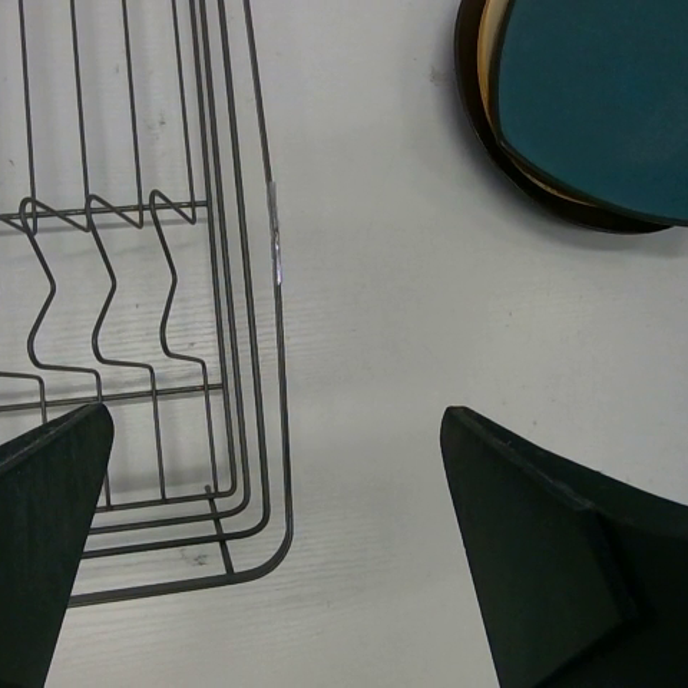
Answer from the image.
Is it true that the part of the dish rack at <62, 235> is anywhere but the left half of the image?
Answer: no
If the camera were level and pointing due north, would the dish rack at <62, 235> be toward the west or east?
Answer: west
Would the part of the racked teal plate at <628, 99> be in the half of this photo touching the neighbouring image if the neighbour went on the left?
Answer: no
